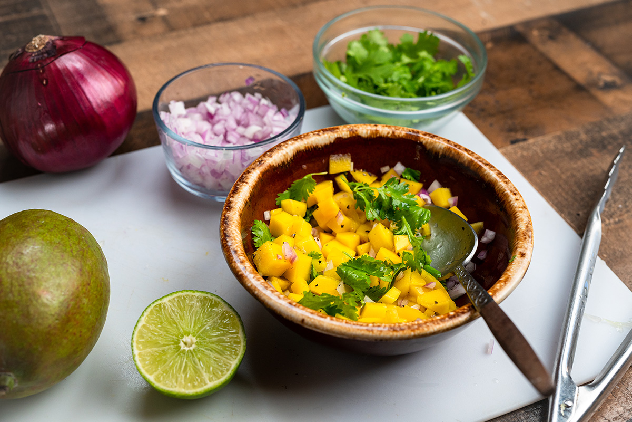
Side to side, the width of the glass bowl of diced red onion seen at 223,122 is about 9.2 cm.
Between the glass bowl of diced red onion seen at 223,122 and the metal spoon seen at 454,258, the distance is 17.1 cm.
Physically, the glass bowl of cilantro seen at 398,66 is about 11.6 cm in length.
Measured from the camera, the farther of the metal spoon seen at 454,258 and the glass bowl of diced red onion seen at 223,122 is the glass bowl of diced red onion.
